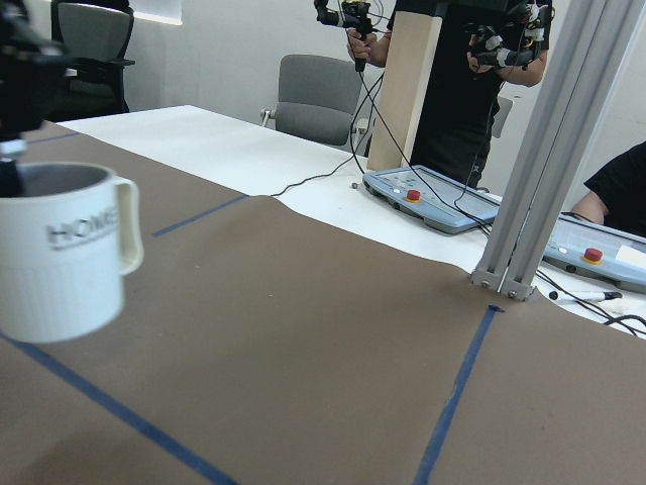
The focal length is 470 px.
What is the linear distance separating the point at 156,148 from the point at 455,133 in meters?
0.871

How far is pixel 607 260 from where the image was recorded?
878mm

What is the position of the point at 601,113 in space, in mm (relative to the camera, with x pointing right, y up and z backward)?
(267, 123, -450)

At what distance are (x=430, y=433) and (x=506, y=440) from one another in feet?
0.207

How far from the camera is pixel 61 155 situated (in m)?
0.792

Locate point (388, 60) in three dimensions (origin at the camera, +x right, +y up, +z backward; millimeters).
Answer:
(158, 447, -1155)

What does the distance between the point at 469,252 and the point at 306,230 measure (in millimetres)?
391

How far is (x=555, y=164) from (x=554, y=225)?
68mm

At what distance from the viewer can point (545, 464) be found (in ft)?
1.179

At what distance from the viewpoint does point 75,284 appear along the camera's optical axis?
29.1 cm

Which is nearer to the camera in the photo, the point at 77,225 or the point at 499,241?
the point at 77,225

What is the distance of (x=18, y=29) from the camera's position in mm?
267

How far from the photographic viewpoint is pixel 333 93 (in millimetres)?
2287

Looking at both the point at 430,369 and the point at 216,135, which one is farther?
the point at 216,135

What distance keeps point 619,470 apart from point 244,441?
0.293 meters

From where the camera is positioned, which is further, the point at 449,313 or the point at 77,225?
the point at 449,313

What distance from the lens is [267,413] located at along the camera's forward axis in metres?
0.367

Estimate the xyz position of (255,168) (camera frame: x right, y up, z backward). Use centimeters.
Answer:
(-16.9, 17.9, -115.1)

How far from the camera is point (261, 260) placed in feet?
1.873

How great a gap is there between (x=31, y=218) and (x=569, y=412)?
0.442 metres

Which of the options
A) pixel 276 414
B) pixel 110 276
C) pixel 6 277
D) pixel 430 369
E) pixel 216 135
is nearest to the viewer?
pixel 6 277

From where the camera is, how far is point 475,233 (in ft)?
3.207

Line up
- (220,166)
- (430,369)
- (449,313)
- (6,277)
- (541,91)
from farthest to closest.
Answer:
(220,166)
(449,313)
(541,91)
(430,369)
(6,277)
